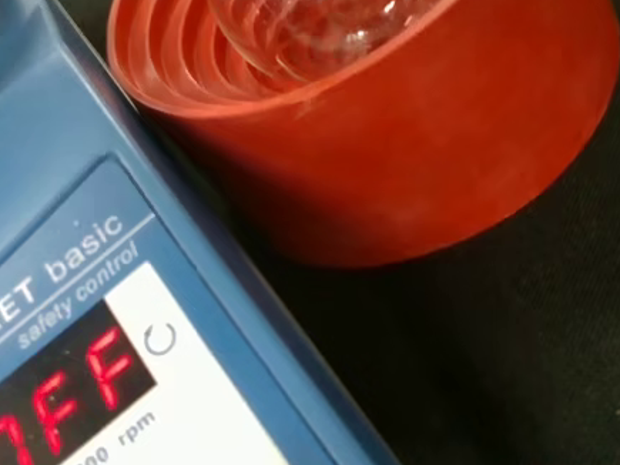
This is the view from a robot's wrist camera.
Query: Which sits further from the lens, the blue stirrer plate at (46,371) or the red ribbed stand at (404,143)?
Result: The red ribbed stand
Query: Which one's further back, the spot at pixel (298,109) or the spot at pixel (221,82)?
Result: The spot at pixel (221,82)
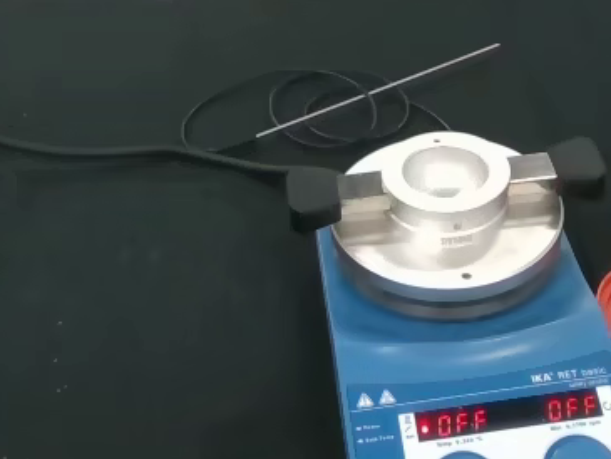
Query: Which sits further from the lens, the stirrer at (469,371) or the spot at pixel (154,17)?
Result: The spot at pixel (154,17)
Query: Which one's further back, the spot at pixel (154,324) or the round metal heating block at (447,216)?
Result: The spot at pixel (154,324)
